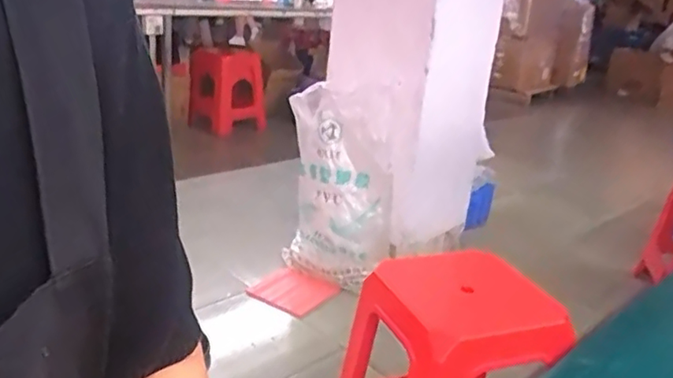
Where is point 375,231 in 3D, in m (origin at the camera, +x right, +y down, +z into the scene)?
(0.116, 0.126, 1.846)

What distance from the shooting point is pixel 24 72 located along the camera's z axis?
227 mm

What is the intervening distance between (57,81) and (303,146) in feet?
5.667

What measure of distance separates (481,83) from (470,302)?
1.134 m

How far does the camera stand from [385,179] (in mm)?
1816

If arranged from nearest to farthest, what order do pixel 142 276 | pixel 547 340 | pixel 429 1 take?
pixel 142 276 < pixel 547 340 < pixel 429 1

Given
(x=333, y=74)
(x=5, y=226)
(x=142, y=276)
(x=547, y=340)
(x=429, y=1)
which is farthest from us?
(x=333, y=74)

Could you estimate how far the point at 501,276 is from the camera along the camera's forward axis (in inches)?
42.80

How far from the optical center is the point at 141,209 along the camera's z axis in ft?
0.955

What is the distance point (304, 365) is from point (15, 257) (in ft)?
5.029

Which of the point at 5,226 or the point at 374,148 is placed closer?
the point at 5,226

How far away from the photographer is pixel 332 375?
1.613m

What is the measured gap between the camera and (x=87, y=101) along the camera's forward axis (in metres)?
0.246

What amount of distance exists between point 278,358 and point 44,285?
157.8 centimetres

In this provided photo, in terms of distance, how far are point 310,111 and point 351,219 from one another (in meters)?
0.364

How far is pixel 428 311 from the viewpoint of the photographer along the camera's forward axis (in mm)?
984

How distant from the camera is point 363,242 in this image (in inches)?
72.89

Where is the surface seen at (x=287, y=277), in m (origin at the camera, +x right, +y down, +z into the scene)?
(-0.162, 0.291, 2.030)

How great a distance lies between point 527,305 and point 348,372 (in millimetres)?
360

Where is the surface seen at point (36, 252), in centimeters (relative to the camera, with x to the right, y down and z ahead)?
(-11.5, 2.4, 23.7)

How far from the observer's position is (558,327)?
974 mm

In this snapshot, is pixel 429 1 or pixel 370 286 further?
pixel 429 1

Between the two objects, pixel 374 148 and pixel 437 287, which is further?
pixel 374 148
